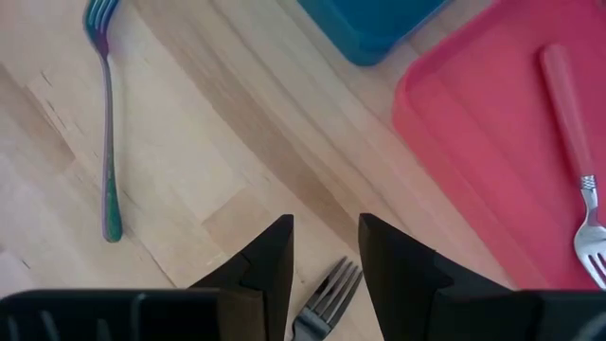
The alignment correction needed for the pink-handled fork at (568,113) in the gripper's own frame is 17.5 centimeters to the right and 2.0 centimeters up.
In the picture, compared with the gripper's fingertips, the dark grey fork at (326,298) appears lower.
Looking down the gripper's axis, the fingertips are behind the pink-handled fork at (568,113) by 11.8 centimeters.
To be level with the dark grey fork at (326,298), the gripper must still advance 7.9 centimeters.
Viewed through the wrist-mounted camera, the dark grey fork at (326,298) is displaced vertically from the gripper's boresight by 10.8 centimeters down.
